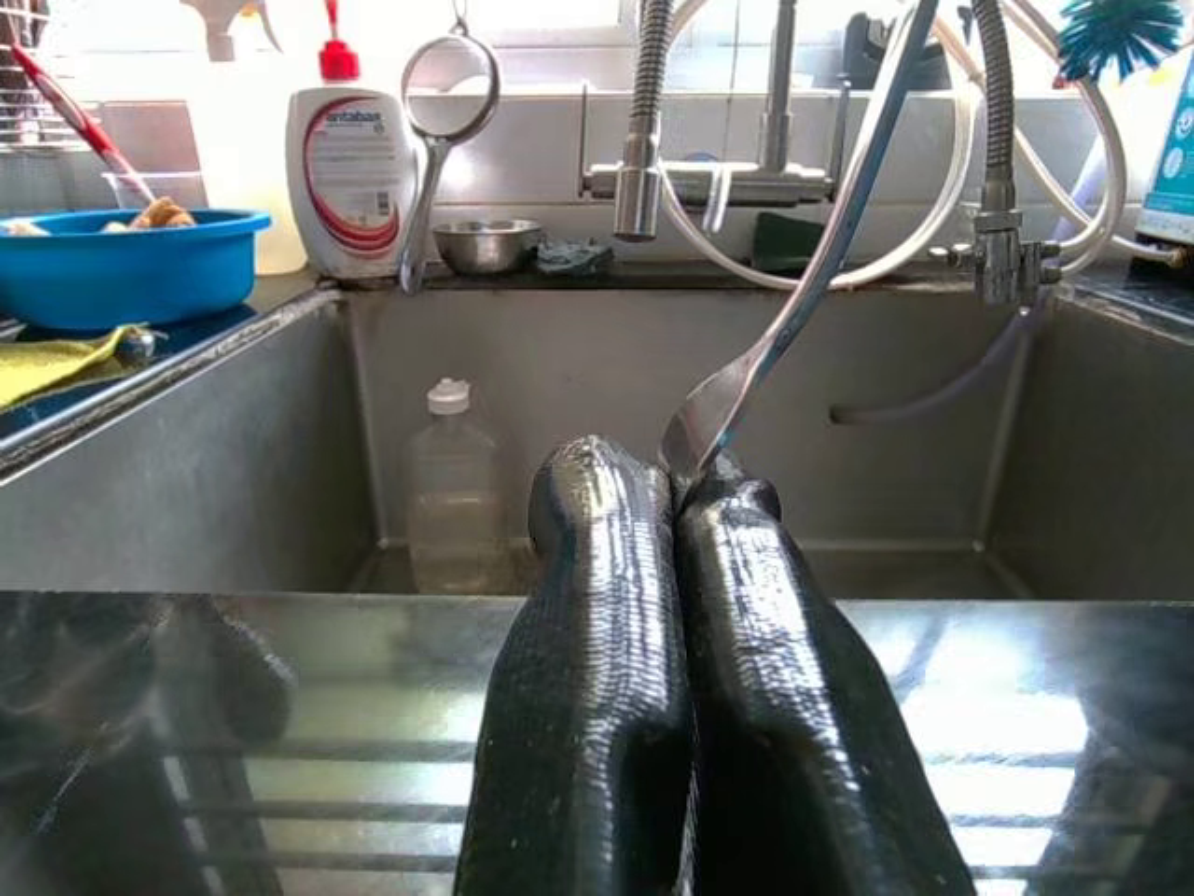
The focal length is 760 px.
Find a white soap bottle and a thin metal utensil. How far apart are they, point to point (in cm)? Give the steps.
White soap bottle: at (349, 140), depth: about 51.9 cm
Thin metal utensil: at (685, 430), depth: about 10.3 cm
Difference across the image: about 27.8 cm
Depth difference = 51.9 - 10.3 = 41.6 cm
Straight-line distance = sqrt(difference across the image^2 + depth difference^2) = sqrt(27.8^2 + 41.6^2) = 50.0 cm
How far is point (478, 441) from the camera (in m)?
0.538
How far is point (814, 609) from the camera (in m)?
0.066
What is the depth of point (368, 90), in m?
0.514
